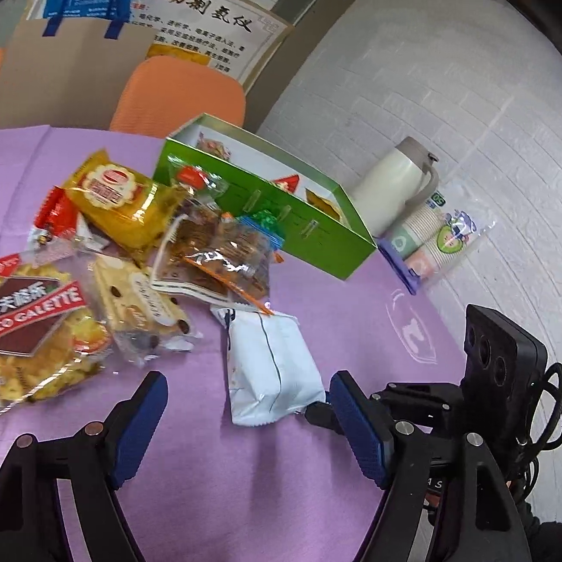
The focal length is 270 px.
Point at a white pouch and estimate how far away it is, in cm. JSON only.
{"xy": [275, 379], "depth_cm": 15.3}
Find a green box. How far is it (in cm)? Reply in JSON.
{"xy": [316, 238], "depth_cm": 30.3}
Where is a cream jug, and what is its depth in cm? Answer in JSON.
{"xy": [395, 182], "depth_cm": 48.0}
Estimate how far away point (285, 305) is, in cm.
25.8
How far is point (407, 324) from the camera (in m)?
0.385
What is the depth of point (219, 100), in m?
0.567
